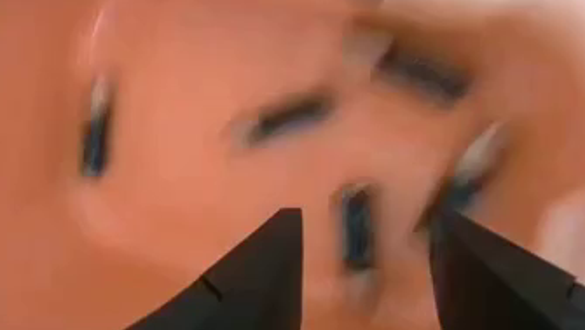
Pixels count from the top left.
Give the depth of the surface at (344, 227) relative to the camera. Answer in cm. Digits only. 22.8
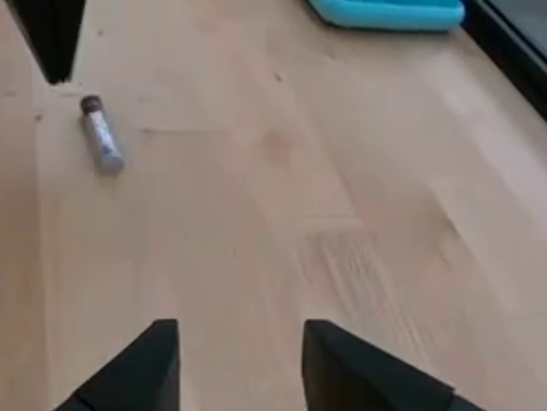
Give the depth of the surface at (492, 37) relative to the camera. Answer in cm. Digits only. 43.0
